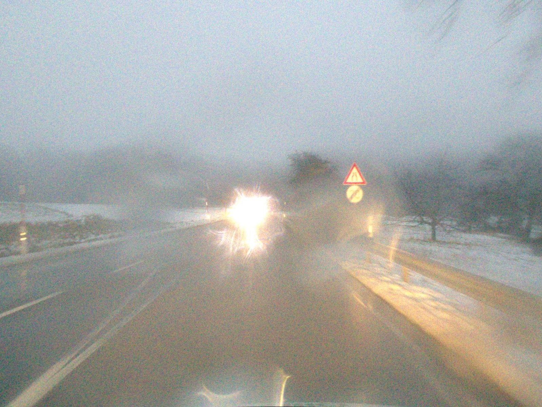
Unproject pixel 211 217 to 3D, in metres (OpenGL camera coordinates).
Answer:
(-7.12, -1.56, -65.59)

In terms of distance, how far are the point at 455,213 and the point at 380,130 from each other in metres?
27.7

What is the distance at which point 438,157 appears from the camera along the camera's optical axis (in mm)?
45474

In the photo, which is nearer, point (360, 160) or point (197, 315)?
point (197, 315)

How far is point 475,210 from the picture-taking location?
1727 inches

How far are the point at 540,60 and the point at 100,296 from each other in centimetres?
729

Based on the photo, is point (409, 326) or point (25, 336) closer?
point (25, 336)

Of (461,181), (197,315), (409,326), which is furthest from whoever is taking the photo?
(461,181)

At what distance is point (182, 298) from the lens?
9.04m

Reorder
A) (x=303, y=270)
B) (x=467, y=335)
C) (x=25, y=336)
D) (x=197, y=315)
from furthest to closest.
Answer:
1. (x=303, y=270)
2. (x=197, y=315)
3. (x=25, y=336)
4. (x=467, y=335)

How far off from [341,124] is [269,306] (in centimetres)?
1166

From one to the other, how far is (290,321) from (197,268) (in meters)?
6.08

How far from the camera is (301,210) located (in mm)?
18975

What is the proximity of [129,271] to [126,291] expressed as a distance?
287cm

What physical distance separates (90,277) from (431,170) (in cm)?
3768

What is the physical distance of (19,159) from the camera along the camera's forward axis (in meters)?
18.0

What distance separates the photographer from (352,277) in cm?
1166

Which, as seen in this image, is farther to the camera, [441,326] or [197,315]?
[197,315]

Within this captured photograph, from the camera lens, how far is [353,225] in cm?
1484

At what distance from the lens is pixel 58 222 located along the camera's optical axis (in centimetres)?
3025

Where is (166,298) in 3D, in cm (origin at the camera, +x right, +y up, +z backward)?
(-168, -146, -881)

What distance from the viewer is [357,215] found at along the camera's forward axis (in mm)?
14842

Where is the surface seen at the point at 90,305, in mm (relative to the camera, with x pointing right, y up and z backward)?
(-2691, -1452, -8206)
